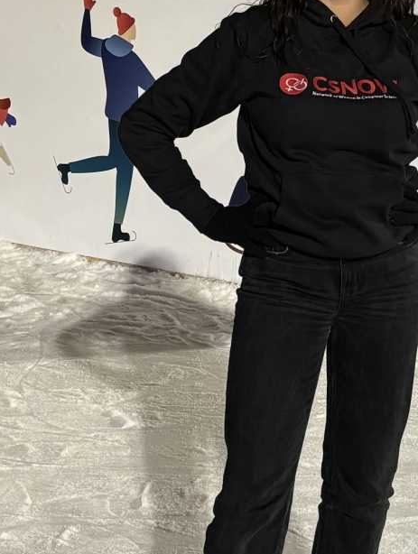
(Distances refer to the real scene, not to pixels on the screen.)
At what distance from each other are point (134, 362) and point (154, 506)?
1448 mm

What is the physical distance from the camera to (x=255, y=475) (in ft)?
8.87

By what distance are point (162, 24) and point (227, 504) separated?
4.46 metres

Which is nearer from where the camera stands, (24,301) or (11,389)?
(11,389)

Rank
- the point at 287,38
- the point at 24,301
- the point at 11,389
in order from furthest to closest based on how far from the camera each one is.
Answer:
the point at 24,301 → the point at 11,389 → the point at 287,38

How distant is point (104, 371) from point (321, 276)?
2996mm

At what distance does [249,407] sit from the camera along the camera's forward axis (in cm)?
269

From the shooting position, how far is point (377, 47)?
2.71 metres

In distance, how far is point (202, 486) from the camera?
14.6 feet

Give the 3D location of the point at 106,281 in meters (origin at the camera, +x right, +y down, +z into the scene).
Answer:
(-0.49, 0.02, 6.94)

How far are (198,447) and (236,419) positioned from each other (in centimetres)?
210

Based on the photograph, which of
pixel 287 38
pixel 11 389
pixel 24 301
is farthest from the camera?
pixel 24 301

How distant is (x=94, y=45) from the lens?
713cm

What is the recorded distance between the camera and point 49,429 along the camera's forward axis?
195 inches

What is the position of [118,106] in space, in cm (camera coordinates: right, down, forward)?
(-44, -83, 705)

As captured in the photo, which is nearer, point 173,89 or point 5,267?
point 173,89

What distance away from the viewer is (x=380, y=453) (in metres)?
2.88

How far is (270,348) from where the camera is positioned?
2686 mm

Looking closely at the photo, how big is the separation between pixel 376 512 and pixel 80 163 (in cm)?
456

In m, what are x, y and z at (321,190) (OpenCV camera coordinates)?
(0.21, -0.16, 2.66)

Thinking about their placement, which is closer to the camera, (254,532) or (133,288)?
(254,532)

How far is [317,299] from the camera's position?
8.85 feet

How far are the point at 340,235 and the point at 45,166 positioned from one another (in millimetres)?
4896
